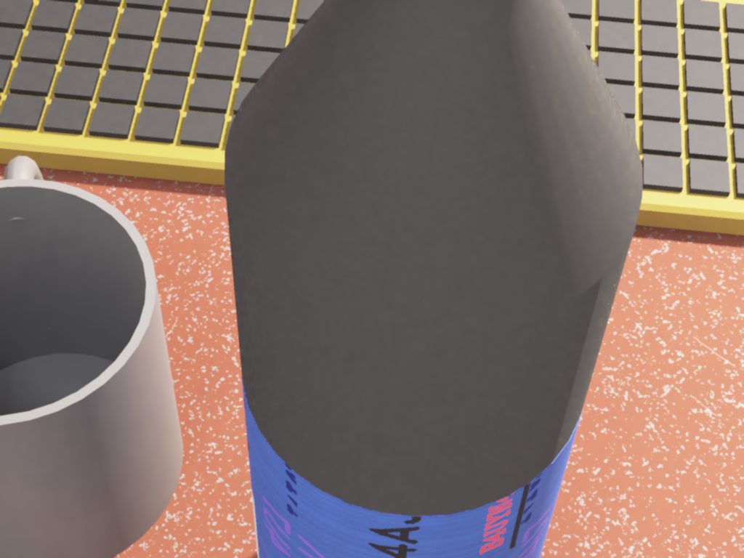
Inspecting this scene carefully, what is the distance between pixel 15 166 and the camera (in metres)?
0.48

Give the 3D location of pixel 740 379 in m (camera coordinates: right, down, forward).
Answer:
(0.141, 0.038, 0.545)

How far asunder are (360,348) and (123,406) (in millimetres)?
170

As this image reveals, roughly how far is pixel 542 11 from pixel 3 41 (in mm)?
410

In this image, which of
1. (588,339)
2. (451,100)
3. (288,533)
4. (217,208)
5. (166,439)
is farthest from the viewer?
(217,208)

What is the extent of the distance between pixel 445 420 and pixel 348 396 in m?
0.02

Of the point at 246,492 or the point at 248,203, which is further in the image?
the point at 246,492

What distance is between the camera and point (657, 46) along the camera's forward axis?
0.62 metres

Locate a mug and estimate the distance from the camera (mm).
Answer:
(58, 344), 533 mm

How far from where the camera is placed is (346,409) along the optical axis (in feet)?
1.00

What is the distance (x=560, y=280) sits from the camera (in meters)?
0.28

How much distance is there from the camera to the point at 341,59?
10.23 inches

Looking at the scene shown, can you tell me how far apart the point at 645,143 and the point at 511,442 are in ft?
0.98

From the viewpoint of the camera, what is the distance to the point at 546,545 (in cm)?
50.2

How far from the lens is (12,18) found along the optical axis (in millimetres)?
623

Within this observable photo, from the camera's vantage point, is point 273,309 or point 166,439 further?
point 166,439

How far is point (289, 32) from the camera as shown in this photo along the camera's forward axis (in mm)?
627

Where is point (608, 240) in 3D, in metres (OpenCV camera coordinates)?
(0.047, -0.008, 0.283)
